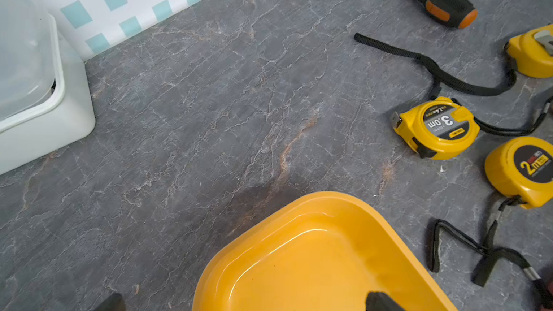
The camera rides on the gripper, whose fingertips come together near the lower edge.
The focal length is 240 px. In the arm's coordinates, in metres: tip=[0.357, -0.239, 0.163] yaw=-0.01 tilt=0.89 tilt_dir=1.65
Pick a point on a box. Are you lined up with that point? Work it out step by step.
Box: at (305, 300)
Where the gripper would land if lowered vertically: (260, 295)
Error right in the image ≈ 0.041 m
Error up in the image ≈ -0.004 m
Image right, in the arm's axes = (cos(yaw), sin(yaw)) = (cos(-0.01), sin(-0.01)) = (1.000, -0.010)
Image up, in the arm's axes = (-sin(yaw), cos(yaw)) = (0.010, 1.000)
Move = error right * image right + error up * image up = 0.041 * (1.000, -0.010) + (-0.004) * (0.010, 1.000) = (0.041, -0.004) m
Goal = tip + move = (0.357, -0.239) + (0.041, -0.004) = (0.398, -0.243) m
Distance to move = sqrt(0.041^2 + (-0.004)^2) = 0.041 m
Lined up (within 0.02 m)? 0.041 >= 0.02, so no
